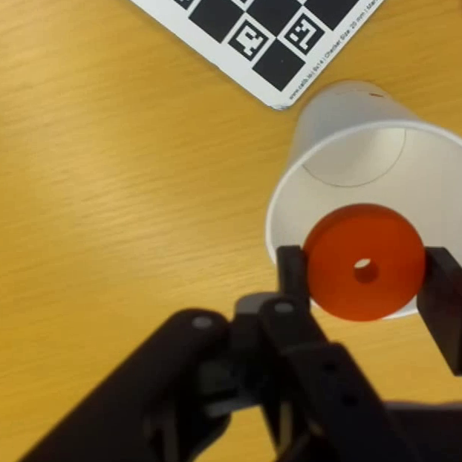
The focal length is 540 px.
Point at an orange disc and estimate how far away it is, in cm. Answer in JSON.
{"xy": [363, 247], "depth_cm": 16.1}
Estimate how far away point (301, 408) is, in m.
0.091
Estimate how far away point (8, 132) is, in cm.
30.8
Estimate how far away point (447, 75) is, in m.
0.291
